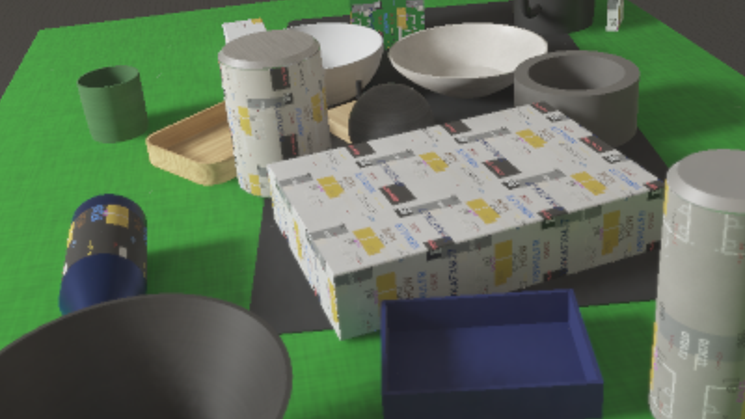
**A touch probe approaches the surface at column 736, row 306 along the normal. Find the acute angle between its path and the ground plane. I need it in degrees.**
0 degrees

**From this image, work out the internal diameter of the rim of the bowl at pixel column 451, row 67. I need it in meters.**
0.14 metres

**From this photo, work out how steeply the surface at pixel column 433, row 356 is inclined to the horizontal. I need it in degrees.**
0 degrees

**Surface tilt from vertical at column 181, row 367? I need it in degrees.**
32 degrees

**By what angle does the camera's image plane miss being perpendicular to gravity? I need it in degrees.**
60 degrees

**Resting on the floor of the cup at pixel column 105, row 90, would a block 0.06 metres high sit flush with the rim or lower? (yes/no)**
No

